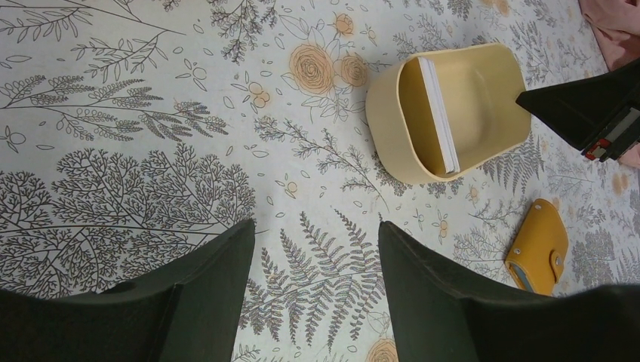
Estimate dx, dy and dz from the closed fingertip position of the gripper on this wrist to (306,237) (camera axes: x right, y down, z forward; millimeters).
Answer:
(-9, 18, 81)

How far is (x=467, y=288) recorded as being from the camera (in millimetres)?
72

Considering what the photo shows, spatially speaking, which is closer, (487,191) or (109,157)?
(109,157)

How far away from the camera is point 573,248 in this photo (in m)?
0.448

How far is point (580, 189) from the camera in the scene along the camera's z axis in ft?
1.563

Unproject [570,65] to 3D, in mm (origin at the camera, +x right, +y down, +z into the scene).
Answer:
(391, -187, 503)

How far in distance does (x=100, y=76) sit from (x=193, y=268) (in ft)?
0.479

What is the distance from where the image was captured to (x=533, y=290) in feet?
1.151

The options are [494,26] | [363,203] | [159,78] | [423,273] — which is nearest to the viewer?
[423,273]

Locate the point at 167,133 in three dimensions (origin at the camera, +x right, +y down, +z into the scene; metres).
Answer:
(-0.090, -0.030, 0.189)

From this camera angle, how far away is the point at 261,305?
0.209 meters

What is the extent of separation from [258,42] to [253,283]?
0.163m

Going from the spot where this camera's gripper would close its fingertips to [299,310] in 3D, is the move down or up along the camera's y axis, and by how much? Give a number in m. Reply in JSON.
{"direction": "down", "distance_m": 0.067}

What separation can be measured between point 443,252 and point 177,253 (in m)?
0.231

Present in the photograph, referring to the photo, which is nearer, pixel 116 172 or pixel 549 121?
pixel 116 172

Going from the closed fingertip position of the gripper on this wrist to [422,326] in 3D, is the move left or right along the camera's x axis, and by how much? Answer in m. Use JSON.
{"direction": "right", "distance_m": 0.029}

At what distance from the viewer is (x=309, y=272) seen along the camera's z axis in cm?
22.9

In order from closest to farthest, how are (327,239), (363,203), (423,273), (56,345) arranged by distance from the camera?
(56,345) → (423,273) → (327,239) → (363,203)

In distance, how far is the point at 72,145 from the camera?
165 millimetres

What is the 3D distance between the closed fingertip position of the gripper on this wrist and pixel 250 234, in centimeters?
3.0

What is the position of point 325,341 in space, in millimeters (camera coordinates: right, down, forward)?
(3, 112, 230)

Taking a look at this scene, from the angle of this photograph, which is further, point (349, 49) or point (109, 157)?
point (349, 49)

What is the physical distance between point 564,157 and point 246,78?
0.469 metres

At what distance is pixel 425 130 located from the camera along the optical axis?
244mm

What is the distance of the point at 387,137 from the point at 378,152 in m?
0.020

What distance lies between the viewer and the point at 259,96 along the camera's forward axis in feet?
0.727

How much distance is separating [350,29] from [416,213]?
16.9cm
